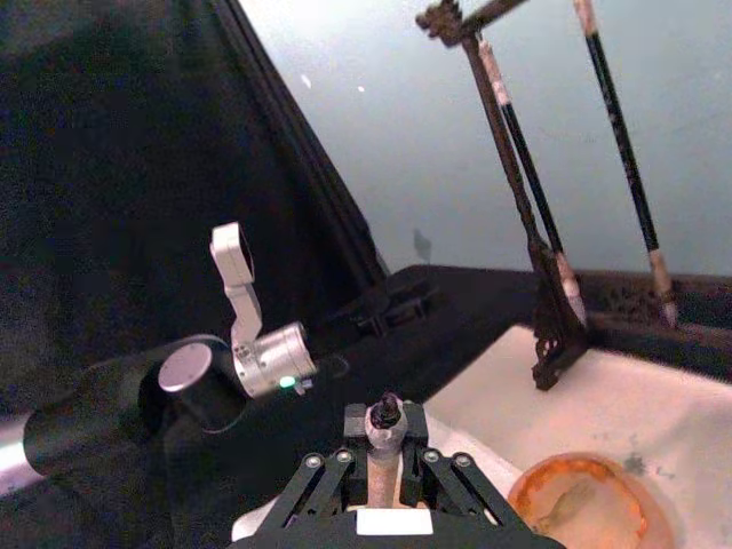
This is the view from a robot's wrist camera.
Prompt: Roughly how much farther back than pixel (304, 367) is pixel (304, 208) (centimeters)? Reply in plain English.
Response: In this image, pixel (304, 208) is behind pixel (304, 367) by roughly 61.4 cm.

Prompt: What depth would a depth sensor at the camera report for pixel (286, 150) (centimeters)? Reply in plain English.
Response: The camera depth at pixel (286, 150) is 104.2 cm.

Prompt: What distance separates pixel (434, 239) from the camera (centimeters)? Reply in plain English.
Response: The distance between the lens and pixel (434, 239) is 89.0 cm.

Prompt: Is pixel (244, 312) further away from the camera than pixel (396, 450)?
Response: Yes.

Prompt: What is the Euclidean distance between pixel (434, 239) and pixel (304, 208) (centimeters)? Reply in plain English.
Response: Pixel (434, 239) and pixel (304, 208) sit about 34.0 cm from each other.

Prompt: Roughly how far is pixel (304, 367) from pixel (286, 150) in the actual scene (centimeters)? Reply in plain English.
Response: Measured point to point, pixel (304, 367) and pixel (286, 150) are 71.2 cm apart.

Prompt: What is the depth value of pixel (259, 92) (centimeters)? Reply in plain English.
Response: Pixel (259, 92) is at a depth of 101.4 cm.

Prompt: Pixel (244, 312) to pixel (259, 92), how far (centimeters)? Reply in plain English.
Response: Straight-line distance, pixel (244, 312) to pixel (259, 92): 76.3 cm.

